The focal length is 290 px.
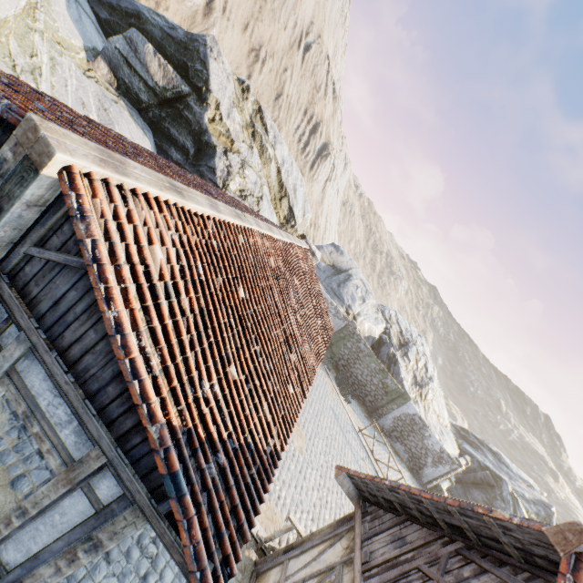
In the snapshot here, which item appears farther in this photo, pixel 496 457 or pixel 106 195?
pixel 496 457

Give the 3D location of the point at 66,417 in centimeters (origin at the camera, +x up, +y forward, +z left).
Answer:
(-129, 297, 230)

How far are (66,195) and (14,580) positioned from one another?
434 centimetres

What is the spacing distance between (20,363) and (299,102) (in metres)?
48.1

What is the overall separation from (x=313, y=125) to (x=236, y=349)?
157 feet

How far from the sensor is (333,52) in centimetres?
5744

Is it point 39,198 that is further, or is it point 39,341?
point 39,341

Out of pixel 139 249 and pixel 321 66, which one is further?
pixel 321 66

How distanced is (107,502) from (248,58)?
42.2 m

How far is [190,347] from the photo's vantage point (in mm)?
3398

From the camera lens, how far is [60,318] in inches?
111

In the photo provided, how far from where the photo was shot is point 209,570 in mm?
2641

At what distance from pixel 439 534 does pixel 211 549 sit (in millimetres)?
3399

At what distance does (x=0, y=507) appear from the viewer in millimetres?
4102

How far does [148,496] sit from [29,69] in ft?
35.2

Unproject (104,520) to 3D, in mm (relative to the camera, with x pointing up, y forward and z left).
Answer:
(-2296, 2922, 1876)

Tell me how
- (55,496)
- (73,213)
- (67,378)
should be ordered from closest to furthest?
(73,213), (67,378), (55,496)

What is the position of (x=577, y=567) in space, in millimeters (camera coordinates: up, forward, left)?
(-2360, 2496, -2445)

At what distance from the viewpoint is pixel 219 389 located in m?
3.72

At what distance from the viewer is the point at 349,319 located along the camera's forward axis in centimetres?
2169

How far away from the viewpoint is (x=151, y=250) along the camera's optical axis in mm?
3244

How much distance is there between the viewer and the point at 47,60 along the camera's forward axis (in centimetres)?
853

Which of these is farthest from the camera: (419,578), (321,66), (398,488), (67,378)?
(321,66)
